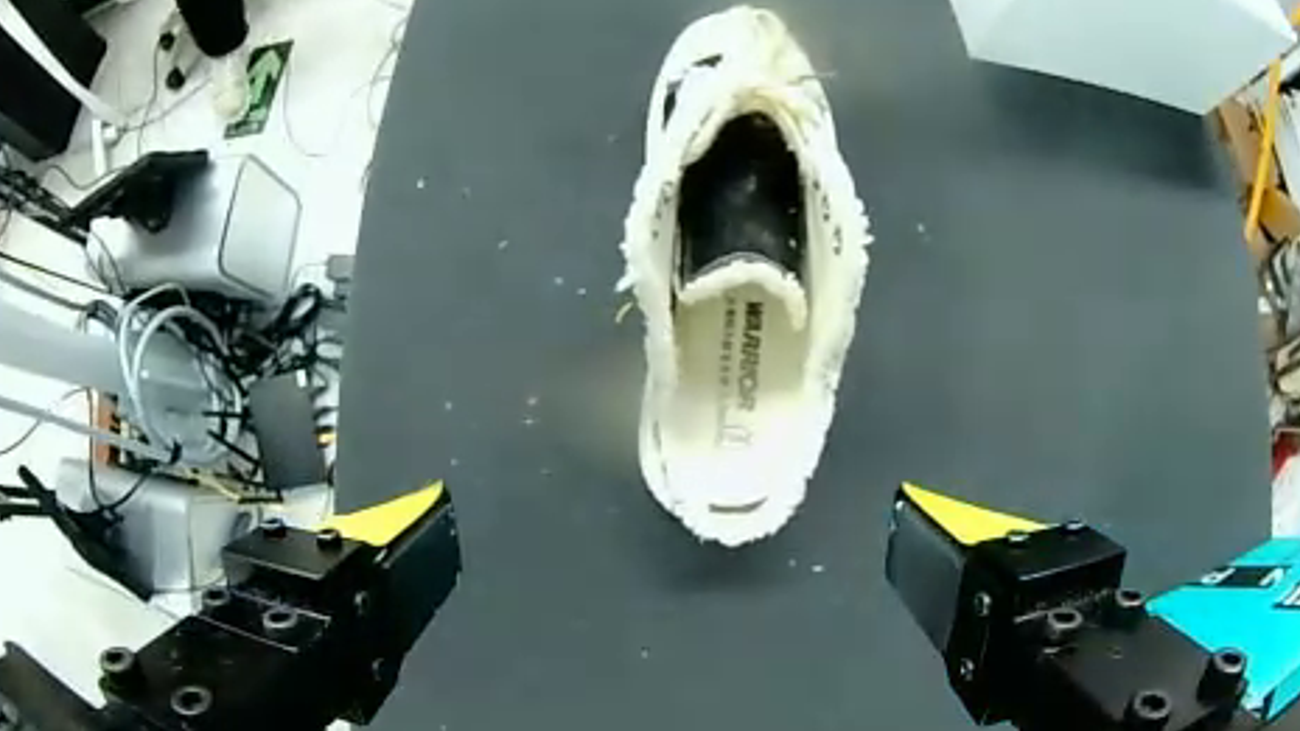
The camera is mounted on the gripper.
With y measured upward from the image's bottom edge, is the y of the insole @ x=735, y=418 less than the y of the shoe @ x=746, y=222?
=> yes
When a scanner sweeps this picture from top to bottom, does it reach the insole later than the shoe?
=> yes
